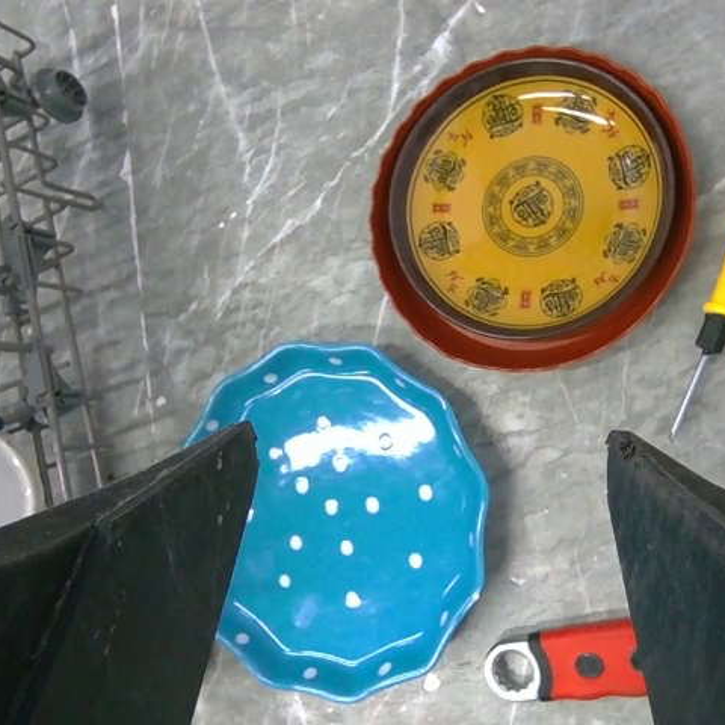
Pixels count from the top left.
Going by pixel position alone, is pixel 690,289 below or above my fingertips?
above

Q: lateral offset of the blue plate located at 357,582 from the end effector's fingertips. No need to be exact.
left: 5 cm

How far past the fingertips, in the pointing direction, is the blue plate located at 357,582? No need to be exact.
approx. 6 cm

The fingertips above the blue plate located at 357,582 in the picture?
yes

